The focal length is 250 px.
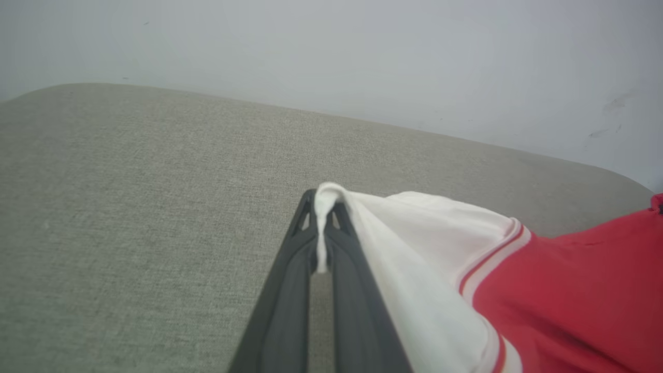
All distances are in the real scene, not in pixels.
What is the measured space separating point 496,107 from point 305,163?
528mm

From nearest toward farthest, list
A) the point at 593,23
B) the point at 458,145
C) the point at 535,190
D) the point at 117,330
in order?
the point at 117,330
the point at 535,190
the point at 458,145
the point at 593,23

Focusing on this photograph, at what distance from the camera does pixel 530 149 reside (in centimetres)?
64.7

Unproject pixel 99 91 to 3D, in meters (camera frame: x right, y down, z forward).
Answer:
(-0.297, -0.110, 0.316)

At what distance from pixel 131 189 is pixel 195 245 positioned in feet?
0.263

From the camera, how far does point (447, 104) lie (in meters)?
0.563

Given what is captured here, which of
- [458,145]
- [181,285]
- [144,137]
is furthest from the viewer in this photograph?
[458,145]

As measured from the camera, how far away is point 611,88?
54.7 centimetres

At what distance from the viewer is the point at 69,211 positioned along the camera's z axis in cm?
17.2

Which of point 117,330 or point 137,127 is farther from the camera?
point 137,127

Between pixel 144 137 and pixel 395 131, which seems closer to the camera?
pixel 144 137

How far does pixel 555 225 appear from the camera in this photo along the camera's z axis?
26.5 centimetres

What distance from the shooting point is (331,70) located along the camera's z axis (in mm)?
509

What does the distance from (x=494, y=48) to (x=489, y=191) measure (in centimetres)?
36.5

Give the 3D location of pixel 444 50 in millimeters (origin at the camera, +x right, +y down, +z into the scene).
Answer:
(223, -248, 492)

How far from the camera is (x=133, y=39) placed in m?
0.462

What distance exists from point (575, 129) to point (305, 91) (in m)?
0.674

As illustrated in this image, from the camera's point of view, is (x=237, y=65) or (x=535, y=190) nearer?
(x=535, y=190)

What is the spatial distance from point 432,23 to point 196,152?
463mm

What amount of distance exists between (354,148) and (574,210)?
0.279 m

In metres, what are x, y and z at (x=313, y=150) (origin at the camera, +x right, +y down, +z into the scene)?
(-0.019, -0.030, 0.288)

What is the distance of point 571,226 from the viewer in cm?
27.1

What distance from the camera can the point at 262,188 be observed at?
8.86 inches
